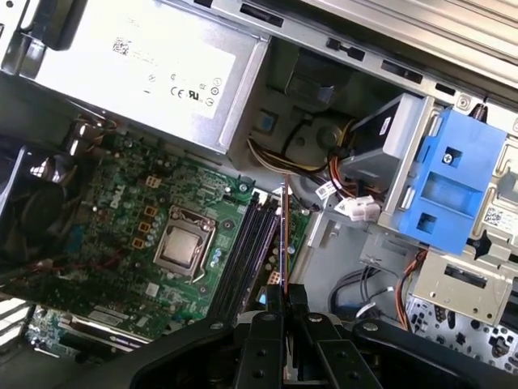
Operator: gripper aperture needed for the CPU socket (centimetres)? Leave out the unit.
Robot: 5.1
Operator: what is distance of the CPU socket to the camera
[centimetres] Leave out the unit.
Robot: 34.0
